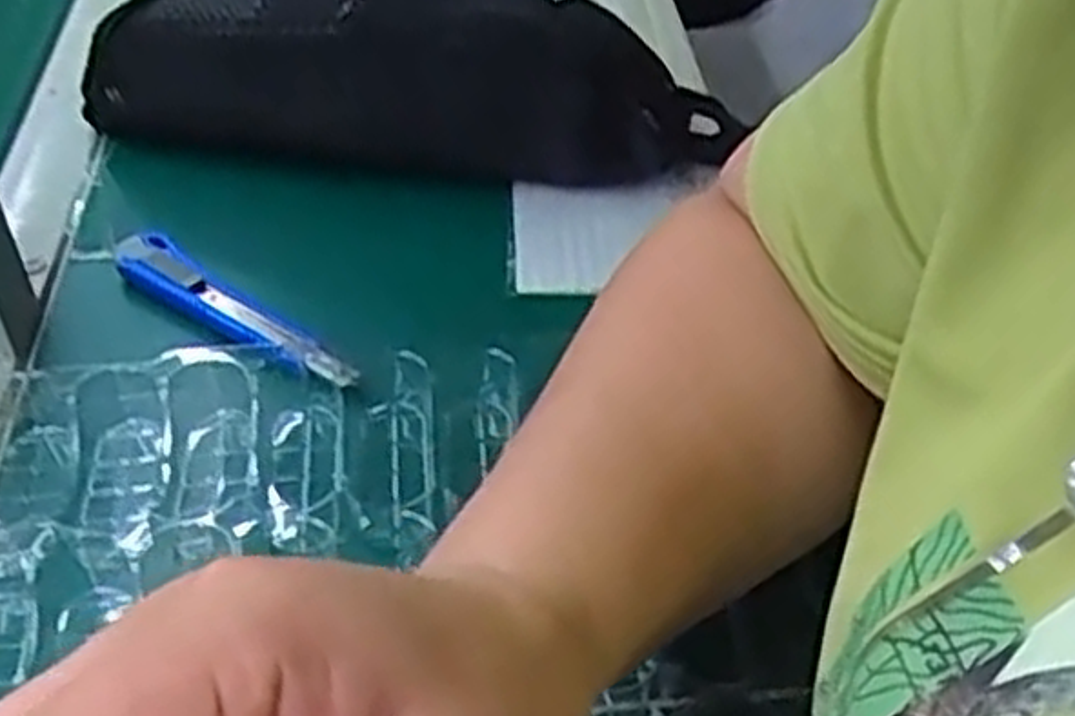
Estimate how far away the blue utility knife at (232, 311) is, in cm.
51.0
